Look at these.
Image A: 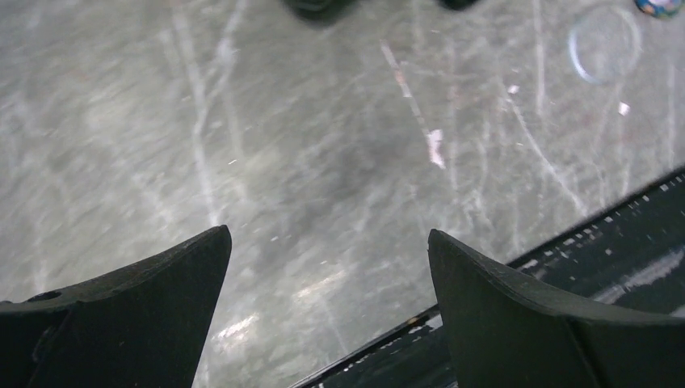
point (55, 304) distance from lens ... 2.6 inches
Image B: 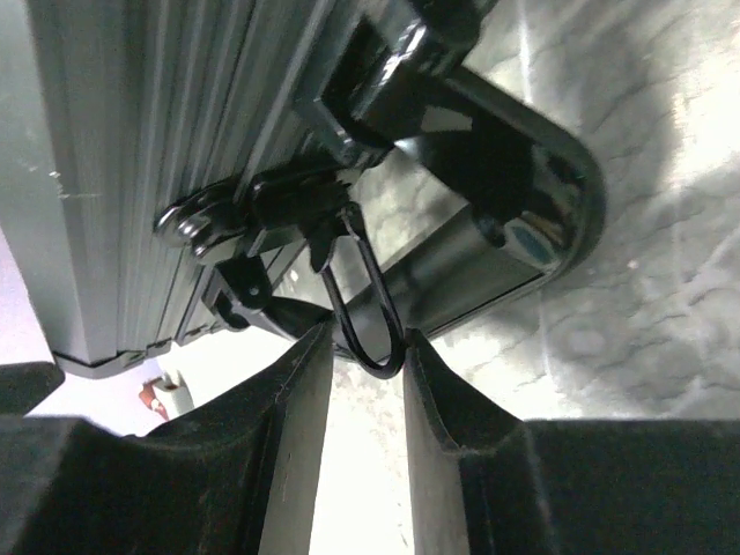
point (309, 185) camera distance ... 5.2 inches
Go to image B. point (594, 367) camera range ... 4.9 inches
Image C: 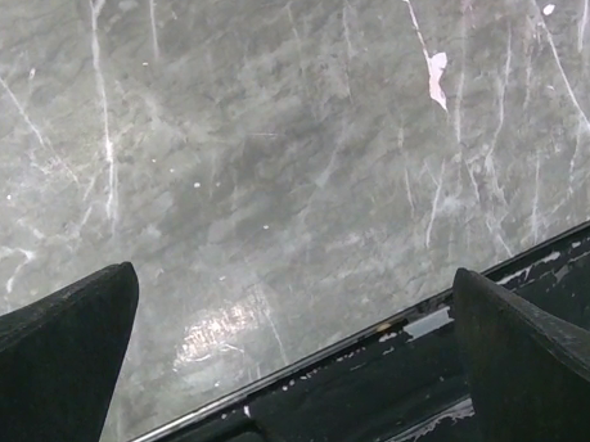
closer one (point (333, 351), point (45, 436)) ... Point (45, 436)
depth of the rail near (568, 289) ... 13.9 inches
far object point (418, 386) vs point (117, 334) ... Point (418, 386)
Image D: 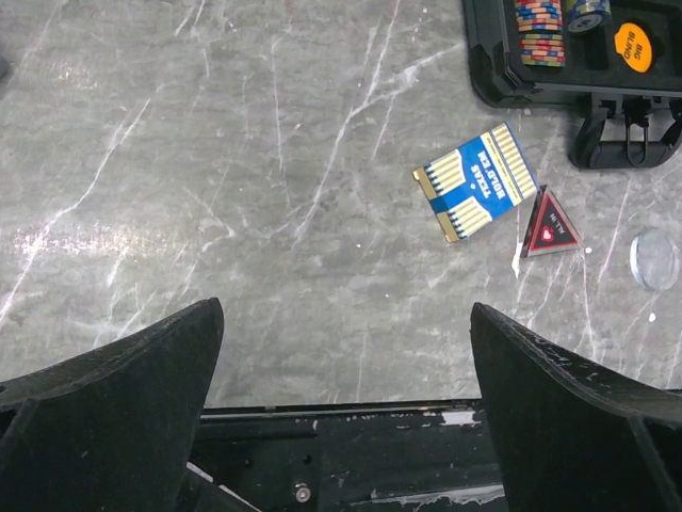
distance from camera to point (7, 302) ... 11.0 inches
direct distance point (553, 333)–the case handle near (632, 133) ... 8.1 inches
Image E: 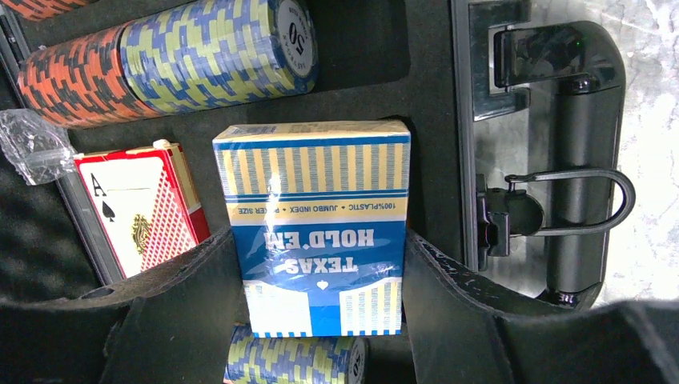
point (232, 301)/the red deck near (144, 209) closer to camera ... Point (232, 301)
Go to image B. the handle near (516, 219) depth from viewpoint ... 3.8 inches
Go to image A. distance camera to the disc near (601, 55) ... 11.6 inches
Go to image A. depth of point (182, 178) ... 10.5 inches
